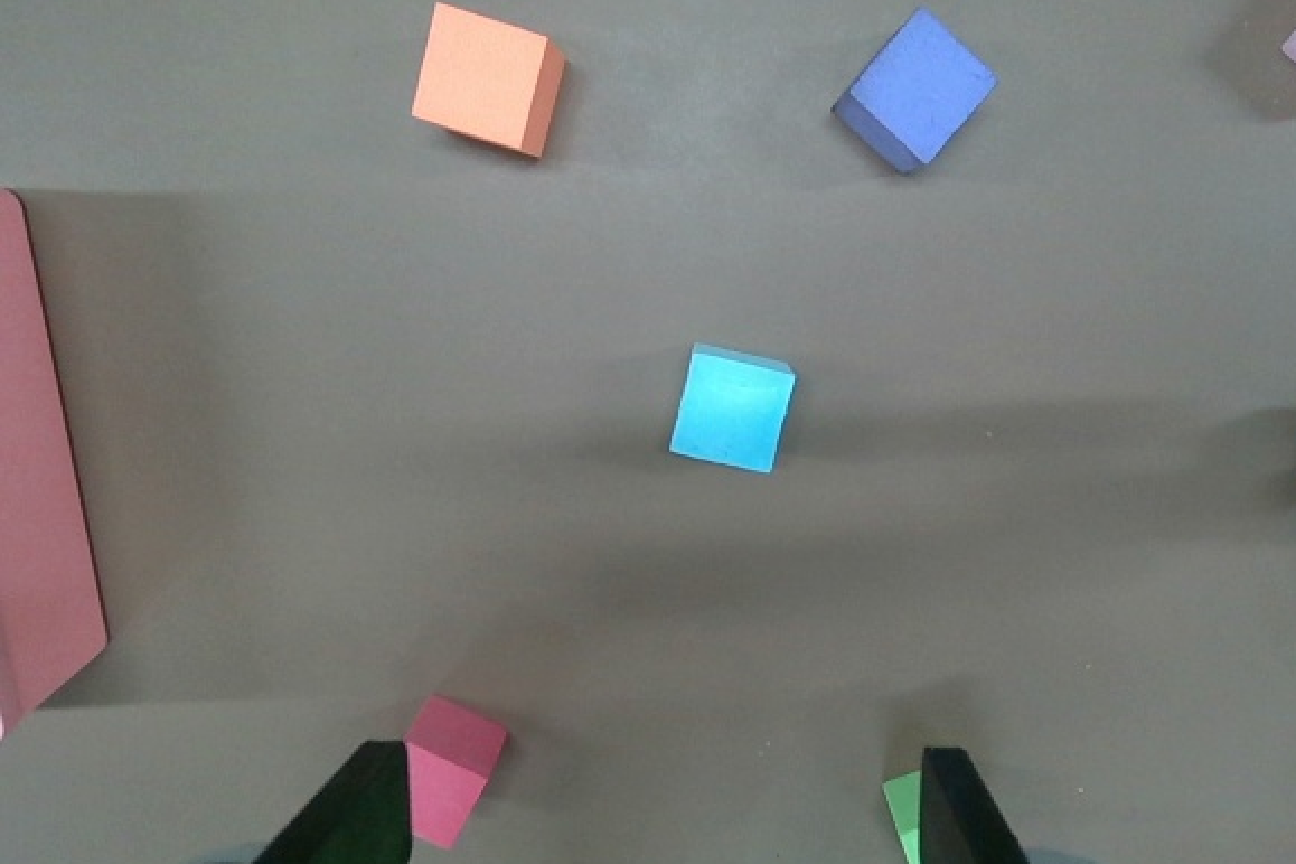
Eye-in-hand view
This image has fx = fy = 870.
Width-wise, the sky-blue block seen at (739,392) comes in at 5.8 cm.
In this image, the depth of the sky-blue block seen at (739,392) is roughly 49.7 cm.
